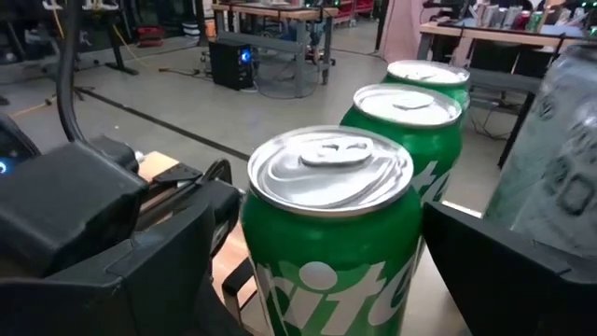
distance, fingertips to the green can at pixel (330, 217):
0.8 in
